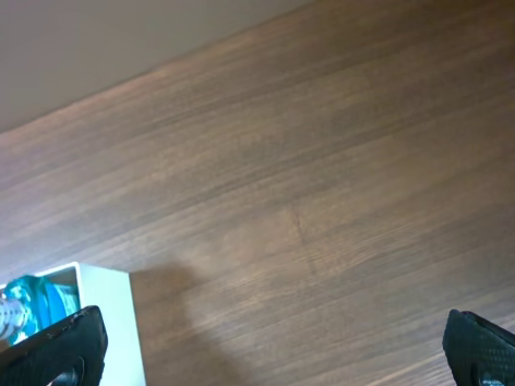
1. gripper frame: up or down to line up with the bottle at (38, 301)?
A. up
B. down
B.
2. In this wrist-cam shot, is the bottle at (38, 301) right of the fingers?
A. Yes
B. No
B.
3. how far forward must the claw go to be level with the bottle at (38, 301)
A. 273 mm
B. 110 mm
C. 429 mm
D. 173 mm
D.
